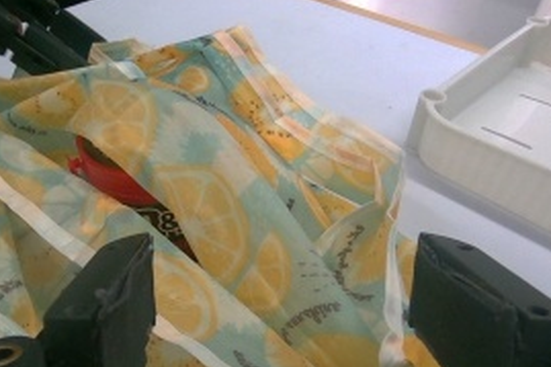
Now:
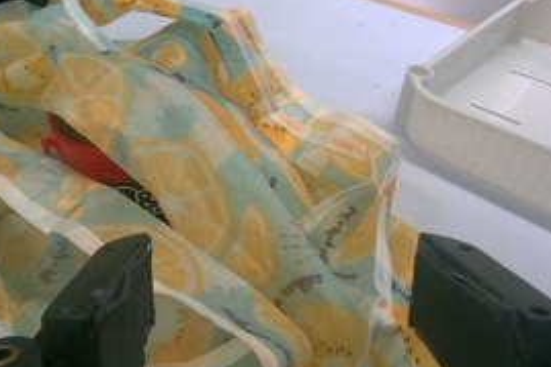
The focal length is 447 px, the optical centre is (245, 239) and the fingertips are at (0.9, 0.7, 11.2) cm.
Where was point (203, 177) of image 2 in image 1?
[223, 203]
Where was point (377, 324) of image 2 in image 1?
[388, 361]
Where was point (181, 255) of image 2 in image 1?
[196, 288]
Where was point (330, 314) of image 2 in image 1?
[345, 343]
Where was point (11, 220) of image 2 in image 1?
[33, 238]
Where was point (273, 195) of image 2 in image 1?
[292, 220]
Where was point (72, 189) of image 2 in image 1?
[95, 212]
